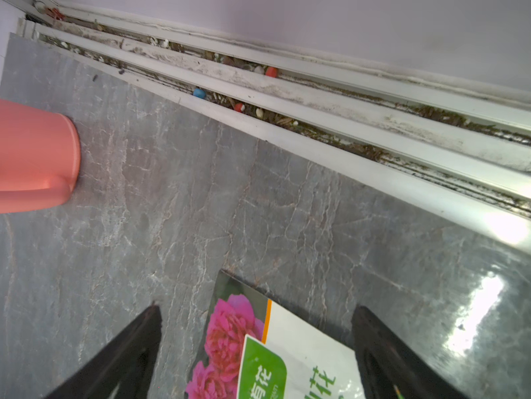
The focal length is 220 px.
Identify whether the salmon-pink plastic watering can is left or right of the gripper in the image. Answer in a sentence.
To bring the tool in line with the salmon-pink plastic watering can, nudge it left.
Tell me how much farther the gripper must advance to line up with the salmon-pink plastic watering can. Answer in a sentence.
Along the tool axis, the salmon-pink plastic watering can sits beyond the tool tip by 11.3 centimeters.
